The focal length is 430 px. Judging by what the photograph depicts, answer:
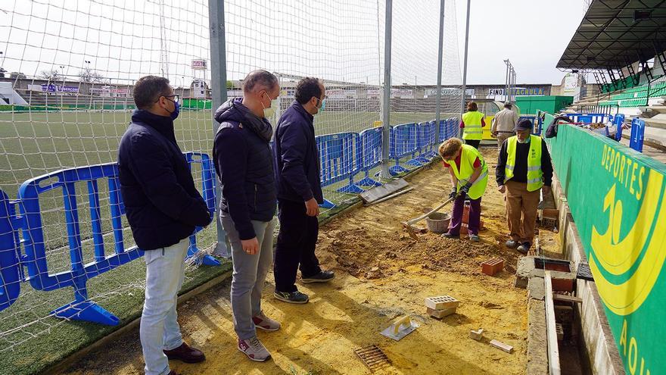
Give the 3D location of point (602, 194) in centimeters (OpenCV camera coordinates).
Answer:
(210, 5, 337)

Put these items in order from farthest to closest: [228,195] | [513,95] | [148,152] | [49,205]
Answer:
[513,95]
[49,205]
[228,195]
[148,152]

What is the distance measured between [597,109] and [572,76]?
103ft

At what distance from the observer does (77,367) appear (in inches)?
120

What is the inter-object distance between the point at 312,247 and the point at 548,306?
218 centimetres

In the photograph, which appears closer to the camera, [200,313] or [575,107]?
[200,313]

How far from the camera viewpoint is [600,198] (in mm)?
3393

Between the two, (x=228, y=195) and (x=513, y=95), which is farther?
(x=513, y=95)

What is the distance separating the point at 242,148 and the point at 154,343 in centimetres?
130

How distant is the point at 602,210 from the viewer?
10.8 ft

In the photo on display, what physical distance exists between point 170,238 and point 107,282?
2.18 metres

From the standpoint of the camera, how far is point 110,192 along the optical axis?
3781 millimetres

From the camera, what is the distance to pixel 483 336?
3445 mm

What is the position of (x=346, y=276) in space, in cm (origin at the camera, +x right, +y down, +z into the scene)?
(14, 97, 469)

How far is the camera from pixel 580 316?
372 centimetres

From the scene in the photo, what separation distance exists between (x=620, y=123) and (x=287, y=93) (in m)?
4.94

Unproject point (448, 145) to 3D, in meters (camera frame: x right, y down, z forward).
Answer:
(1.44, -0.52, 5.38)

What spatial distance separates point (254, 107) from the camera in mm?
2932

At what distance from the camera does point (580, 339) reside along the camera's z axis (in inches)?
140

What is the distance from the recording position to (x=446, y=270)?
489 cm

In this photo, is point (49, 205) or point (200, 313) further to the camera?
point (49, 205)

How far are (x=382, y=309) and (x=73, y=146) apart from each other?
17.9 m

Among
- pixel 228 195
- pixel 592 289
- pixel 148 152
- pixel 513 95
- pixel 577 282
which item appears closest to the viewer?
pixel 148 152
